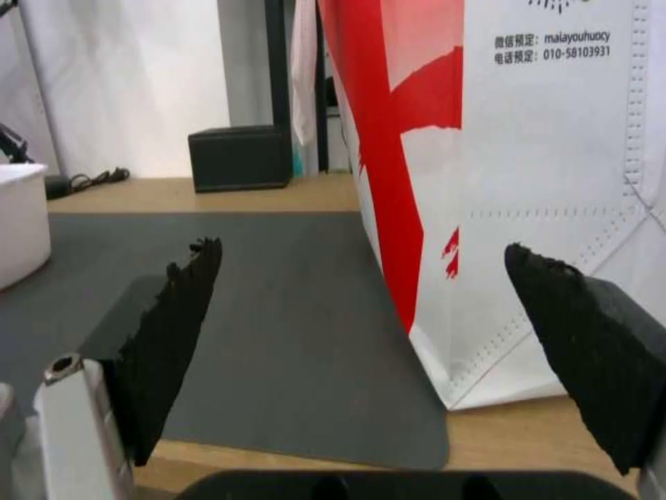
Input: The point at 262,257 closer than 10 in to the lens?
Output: no
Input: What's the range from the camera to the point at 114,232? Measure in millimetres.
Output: approx. 562 mm
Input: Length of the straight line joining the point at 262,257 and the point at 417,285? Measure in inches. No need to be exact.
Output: approx. 11 in
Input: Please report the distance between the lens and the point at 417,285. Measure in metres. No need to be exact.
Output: approx. 0.22 m
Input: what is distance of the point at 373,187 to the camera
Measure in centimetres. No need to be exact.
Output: approx. 24 cm
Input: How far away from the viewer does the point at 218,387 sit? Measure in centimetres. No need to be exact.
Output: approx. 26 cm
